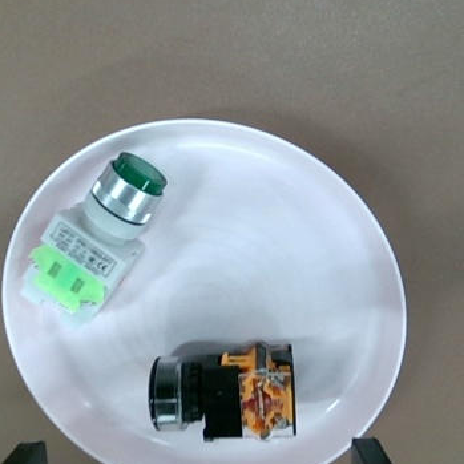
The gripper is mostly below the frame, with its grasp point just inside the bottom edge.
Q1. Say how far the tool tip is from the white plate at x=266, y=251.
A) 16.6 cm B) 10.0 cm C) 27.5 cm D) 6.0 cm
A1. B

